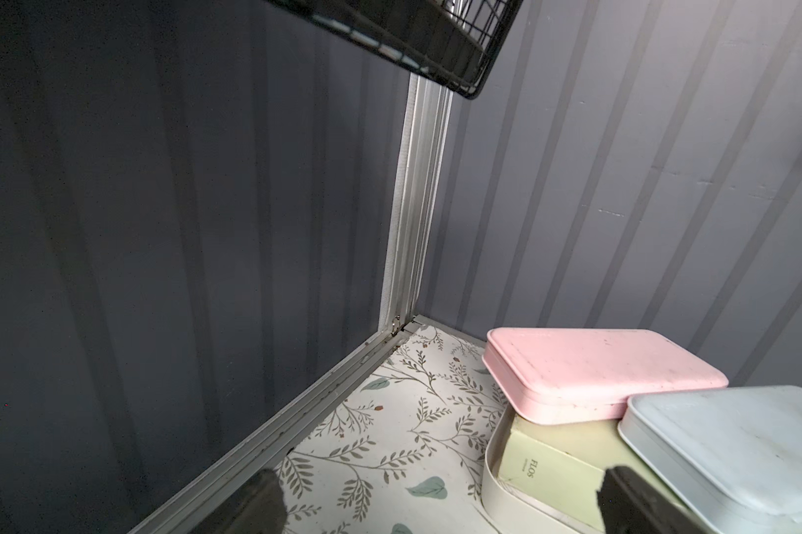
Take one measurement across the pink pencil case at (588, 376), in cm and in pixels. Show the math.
Actual size ≈ 19.7 cm
Endpoints: (493, 376), (727, 378)
Size in the image = √((727 - 493)² + (378 - 376)²) = 234 px
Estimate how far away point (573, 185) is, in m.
0.390
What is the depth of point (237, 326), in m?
0.272
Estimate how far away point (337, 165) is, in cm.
32.6
